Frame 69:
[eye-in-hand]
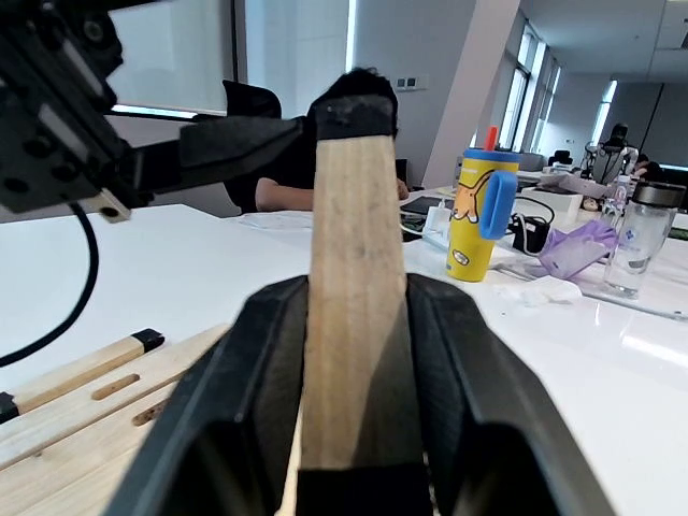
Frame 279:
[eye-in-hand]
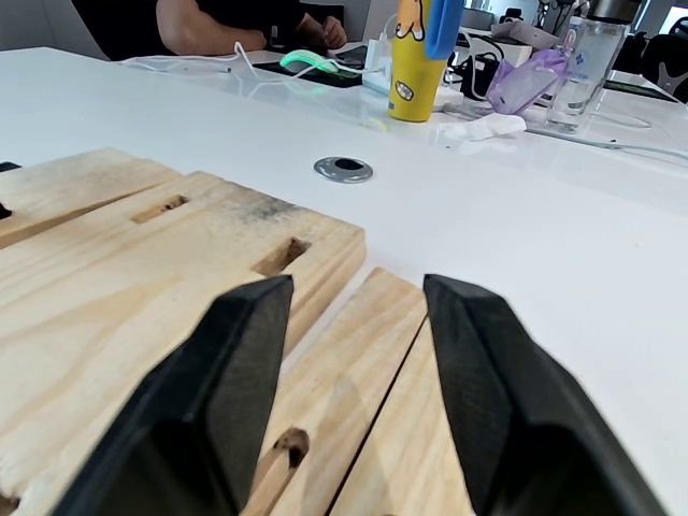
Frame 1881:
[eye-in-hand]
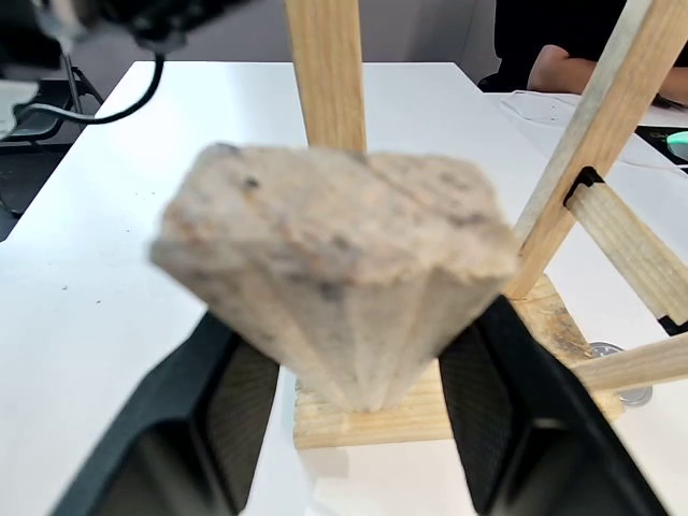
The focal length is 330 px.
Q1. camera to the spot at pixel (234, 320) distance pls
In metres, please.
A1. About 0.061 m.

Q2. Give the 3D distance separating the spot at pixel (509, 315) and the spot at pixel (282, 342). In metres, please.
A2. About 0.047 m.

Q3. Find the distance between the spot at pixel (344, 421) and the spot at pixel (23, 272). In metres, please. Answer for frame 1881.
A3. About 0.339 m.

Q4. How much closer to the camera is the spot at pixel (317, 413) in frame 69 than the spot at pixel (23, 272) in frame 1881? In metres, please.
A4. 0.234 m.

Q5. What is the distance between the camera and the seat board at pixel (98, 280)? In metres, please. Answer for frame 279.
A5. About 0.142 m.

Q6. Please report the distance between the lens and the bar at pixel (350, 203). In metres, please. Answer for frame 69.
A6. About 0.105 m.

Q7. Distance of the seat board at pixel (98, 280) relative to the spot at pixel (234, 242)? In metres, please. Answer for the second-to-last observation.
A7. About 0.061 m.

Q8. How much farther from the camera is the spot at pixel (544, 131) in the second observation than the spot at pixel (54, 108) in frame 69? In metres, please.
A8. 0.405 m.

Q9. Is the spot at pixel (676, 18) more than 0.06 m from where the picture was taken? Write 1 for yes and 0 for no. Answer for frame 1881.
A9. 1

